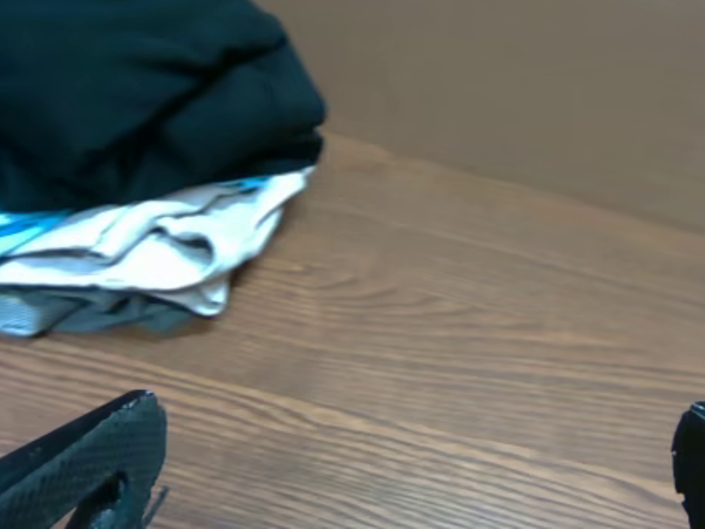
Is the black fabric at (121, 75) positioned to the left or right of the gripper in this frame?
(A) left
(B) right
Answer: A
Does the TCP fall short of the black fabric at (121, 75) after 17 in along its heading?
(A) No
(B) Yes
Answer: A
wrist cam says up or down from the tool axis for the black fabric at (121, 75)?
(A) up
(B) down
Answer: A
